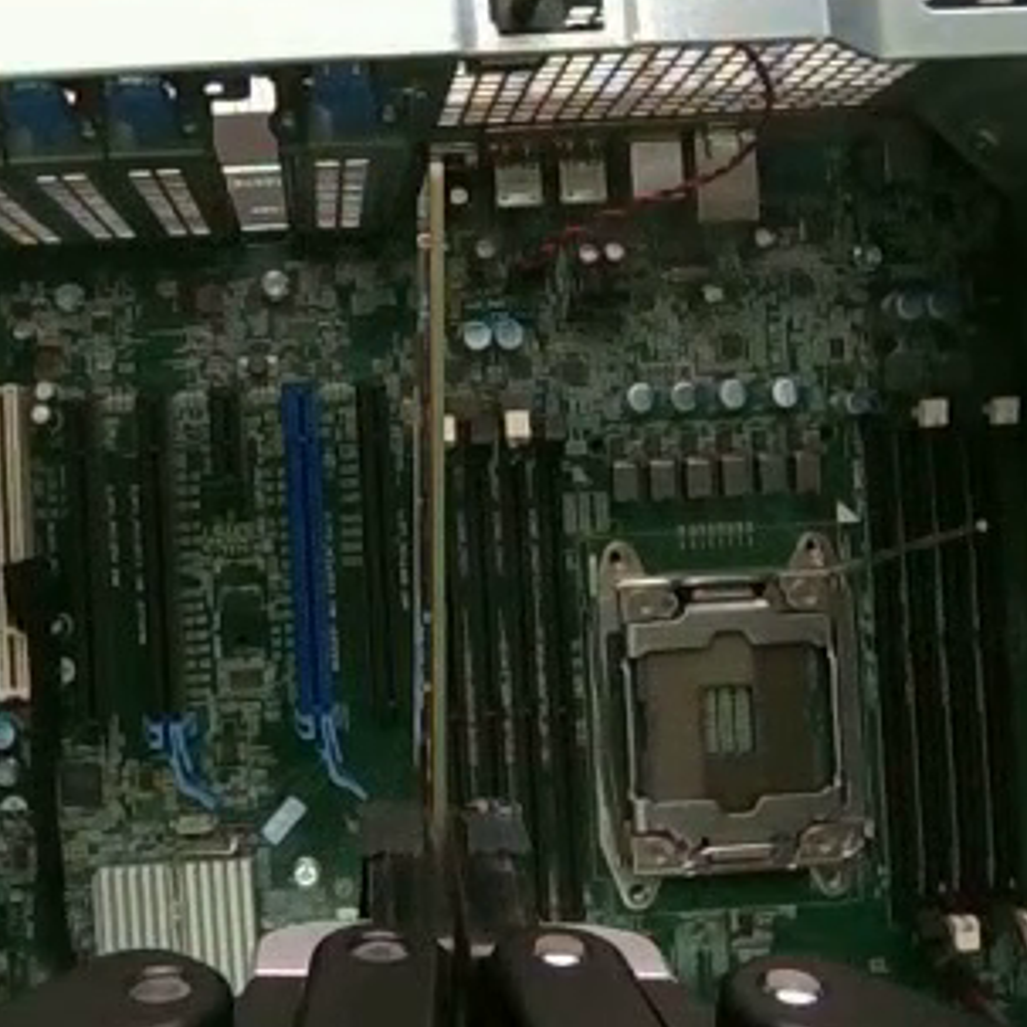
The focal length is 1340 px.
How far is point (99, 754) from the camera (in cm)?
37.5
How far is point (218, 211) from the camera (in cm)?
34.1
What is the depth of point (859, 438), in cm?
38.2
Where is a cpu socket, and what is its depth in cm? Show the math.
Pixel: (727, 774)
Endpoints: (720, 575), (736, 870)
Size in pixels = sqrt((736 - 720)**2 + (870 - 575)**2) = 295 px
Real size ~ 8.2 cm
Depth = focal length * real size / size in pixels = 1340 * 8.2 / 295 = 37.2 cm
